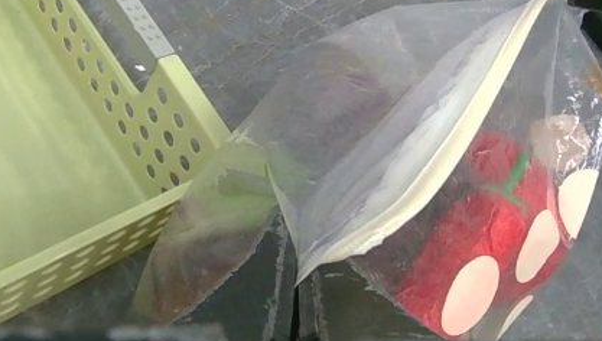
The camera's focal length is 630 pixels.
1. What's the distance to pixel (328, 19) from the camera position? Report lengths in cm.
47.6 cm
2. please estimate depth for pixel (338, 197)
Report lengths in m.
0.135 m
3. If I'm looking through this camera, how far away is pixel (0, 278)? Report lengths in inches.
9.1 in
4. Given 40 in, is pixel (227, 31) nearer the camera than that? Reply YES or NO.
YES
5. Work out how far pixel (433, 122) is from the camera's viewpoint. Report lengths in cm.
14.9 cm
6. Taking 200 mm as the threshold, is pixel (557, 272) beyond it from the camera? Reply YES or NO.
YES
